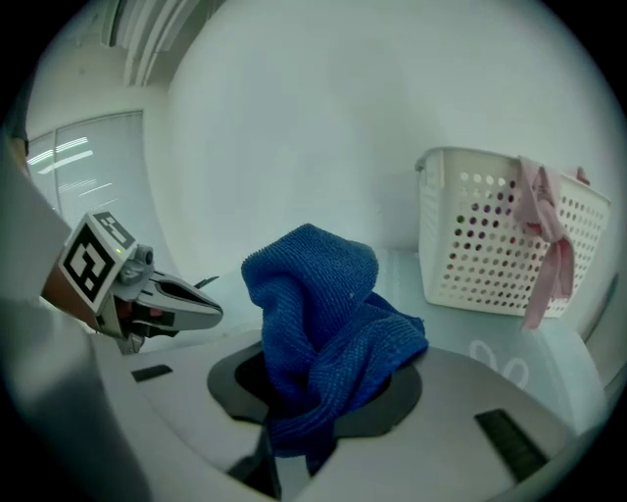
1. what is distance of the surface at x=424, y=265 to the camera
238 millimetres
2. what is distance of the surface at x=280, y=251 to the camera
74 millimetres
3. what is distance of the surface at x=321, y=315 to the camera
72 millimetres
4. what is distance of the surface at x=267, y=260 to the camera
73 millimetres
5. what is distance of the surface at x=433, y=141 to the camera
246 millimetres
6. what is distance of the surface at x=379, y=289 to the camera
253 millimetres
